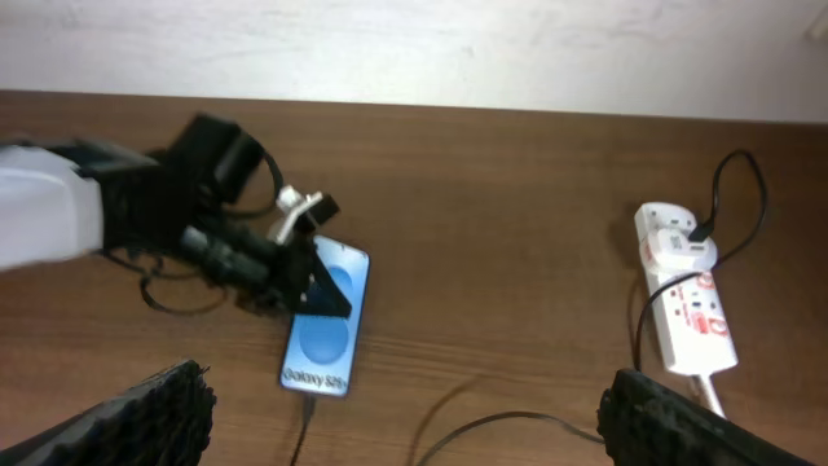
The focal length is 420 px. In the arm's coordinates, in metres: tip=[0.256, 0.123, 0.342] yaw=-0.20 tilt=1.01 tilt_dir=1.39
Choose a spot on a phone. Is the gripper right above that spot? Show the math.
Phone: at (317, 364)
Spot straight below the gripper: below the image
Gap right in the image ≈ -0.109 m
Gap up in the image ≈ 0.101 m
Image right, in the arm's axes = (cos(yaw), sin(yaw)) = (cos(-0.20), sin(-0.20)) = (0.980, -0.199)
Image up, in the arm's axes = (-sin(yaw), cos(yaw)) = (0.199, 0.980)
Move = gap right * image right + gap up * image up = -0.109 * (0.980, -0.199) + 0.101 * (0.199, 0.980) = (-0.087, 0.121) m
Goal = tip + move = (0.256, 0.123) + (-0.087, 0.121) = (0.169, 0.244) m
Length of the move = sqrt((-0.087)^2 + 0.121^2) = 0.149 m
Lined up (within 0.02 m)? 0.149 >= 0.02, so no
